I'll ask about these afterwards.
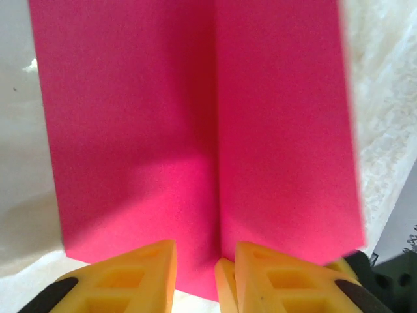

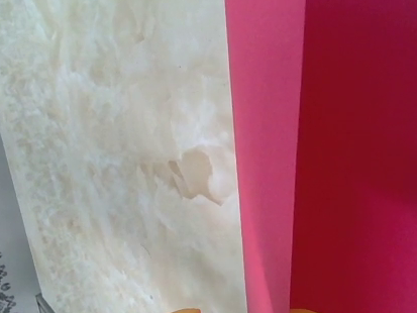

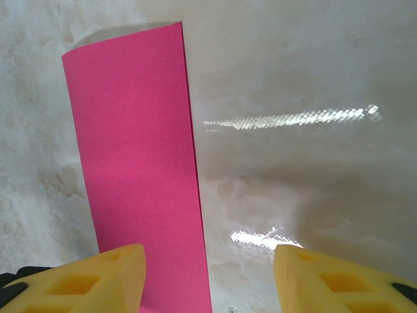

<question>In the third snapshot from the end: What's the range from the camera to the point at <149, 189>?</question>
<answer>105 millimeters</answer>
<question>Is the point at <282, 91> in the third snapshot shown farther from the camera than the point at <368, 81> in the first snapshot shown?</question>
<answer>no</answer>
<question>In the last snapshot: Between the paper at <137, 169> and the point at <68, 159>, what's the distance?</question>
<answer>83 millimeters</answer>
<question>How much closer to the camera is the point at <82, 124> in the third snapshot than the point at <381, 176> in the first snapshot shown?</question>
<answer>181 millimeters</answer>
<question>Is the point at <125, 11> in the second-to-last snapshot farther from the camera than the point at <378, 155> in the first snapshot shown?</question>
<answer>no</answer>
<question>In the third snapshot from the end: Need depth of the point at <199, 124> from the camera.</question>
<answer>109 millimeters</answer>
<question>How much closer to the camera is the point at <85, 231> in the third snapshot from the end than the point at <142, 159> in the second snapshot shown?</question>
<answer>147 millimeters</answer>
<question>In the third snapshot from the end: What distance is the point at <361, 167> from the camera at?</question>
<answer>280 millimeters</answer>
